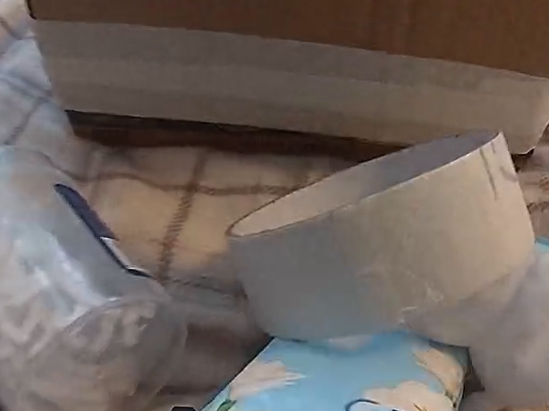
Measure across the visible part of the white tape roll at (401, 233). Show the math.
True size ~ 7.2 cm
Edges: (246, 290), (522, 198)
Size in pixels = sqrt((522 - 246)**2 + (290 - 198)**2) = 291 px
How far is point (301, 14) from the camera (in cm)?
17.1
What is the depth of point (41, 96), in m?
0.25
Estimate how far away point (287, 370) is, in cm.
12.6
